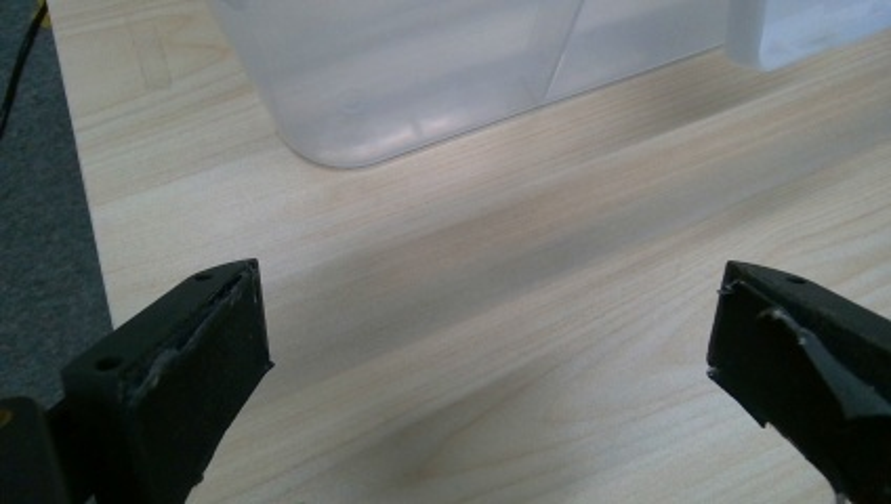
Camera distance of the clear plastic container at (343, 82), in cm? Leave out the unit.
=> 17.2
